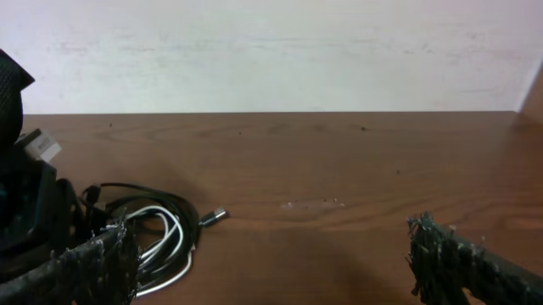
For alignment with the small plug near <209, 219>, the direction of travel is left.
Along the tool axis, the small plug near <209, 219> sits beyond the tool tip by nineteen centimetres.
